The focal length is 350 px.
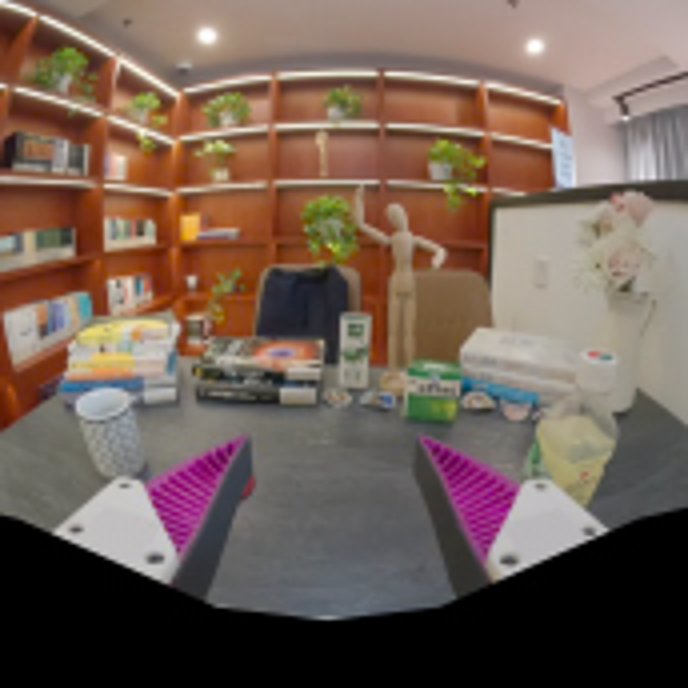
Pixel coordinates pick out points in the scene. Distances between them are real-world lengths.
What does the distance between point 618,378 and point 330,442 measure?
1.627ft

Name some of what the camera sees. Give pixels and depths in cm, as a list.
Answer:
- grey desk [322, 498]: 37.1 cm
- white cup [110, 430]: 32.7 cm

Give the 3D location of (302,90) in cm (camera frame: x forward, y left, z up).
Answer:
(215.4, 31.1, 193.6)

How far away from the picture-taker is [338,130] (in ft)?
7.188

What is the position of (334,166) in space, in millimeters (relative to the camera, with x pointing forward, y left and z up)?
(2343, 66, 1305)

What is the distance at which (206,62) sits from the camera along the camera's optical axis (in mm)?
1848

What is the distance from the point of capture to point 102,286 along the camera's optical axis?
5.337 ft

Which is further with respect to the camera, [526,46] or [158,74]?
[158,74]

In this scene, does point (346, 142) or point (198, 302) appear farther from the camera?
point (198, 302)

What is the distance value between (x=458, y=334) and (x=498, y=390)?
2.376ft

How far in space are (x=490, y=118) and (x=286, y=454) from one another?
280.4 centimetres

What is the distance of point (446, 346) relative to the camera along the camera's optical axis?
4.161 feet

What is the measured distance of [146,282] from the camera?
2353mm

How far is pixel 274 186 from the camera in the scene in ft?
7.431

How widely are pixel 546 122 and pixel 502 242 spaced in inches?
74.68

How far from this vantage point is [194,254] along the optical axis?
8.725 feet

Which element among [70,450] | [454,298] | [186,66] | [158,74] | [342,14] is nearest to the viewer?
[70,450]

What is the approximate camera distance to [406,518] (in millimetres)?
339
